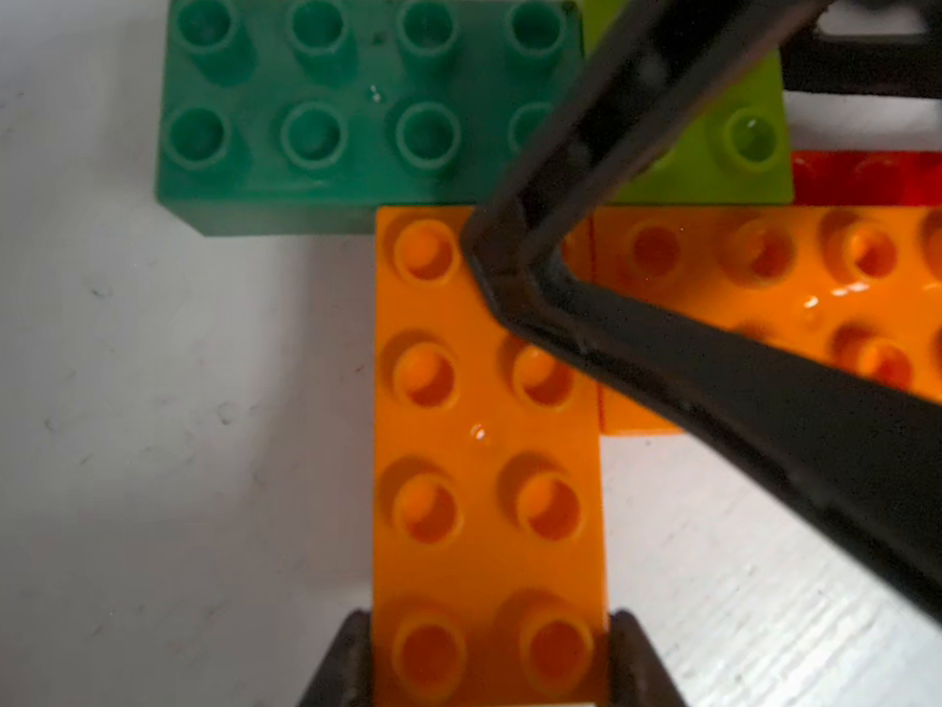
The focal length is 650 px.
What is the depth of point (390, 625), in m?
0.085
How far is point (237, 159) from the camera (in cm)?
9.6
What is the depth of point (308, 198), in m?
0.096
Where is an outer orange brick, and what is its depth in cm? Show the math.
Location: (487, 616)
Edges: (375, 459), (598, 459)
Span in the image = 598 − 375 = 223 px
Actual span ≈ 3.1 cm
Distance = focal length × actual span ÷ span in the image = 650 × 3.1 ÷ 223 = 9.0 cm
